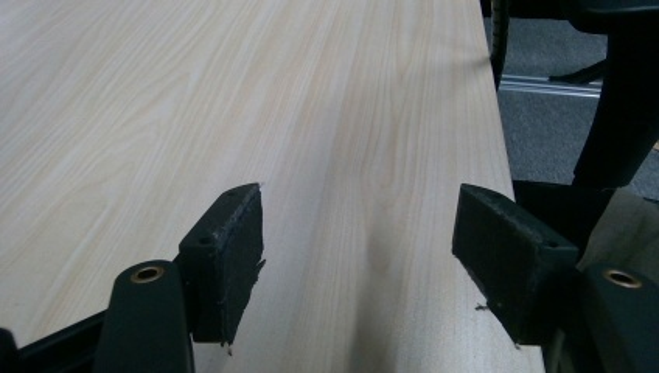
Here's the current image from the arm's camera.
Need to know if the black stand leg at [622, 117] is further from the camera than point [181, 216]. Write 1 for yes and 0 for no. 1
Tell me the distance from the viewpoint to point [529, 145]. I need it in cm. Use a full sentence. From the lens, point [529, 145] is about 110.5 cm away.
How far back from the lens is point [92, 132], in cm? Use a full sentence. The estimated depth of point [92, 132] from the camera is 23.5 cm.
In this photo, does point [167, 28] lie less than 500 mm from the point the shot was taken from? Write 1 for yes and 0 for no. 1
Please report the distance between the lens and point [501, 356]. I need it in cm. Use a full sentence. Point [501, 356] sits 13.9 cm from the camera.
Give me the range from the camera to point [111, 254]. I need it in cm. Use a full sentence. From the viewpoint of this photo, point [111, 254] is 17.7 cm away.
